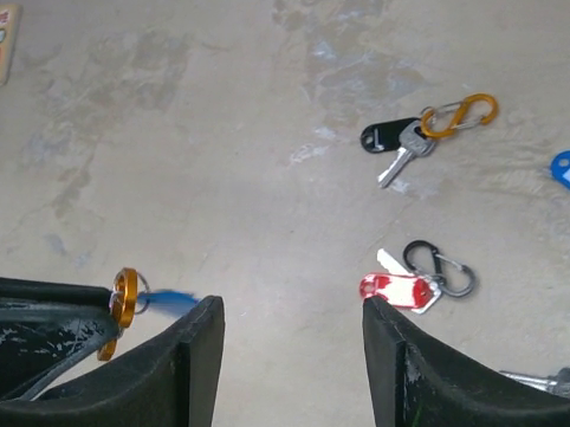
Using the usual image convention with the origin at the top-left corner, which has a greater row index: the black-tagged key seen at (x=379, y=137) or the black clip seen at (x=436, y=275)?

the black clip

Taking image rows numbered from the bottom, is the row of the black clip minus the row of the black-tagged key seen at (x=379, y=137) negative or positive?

negative

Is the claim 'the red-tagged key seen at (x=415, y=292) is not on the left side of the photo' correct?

yes

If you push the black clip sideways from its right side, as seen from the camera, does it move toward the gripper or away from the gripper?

toward the gripper

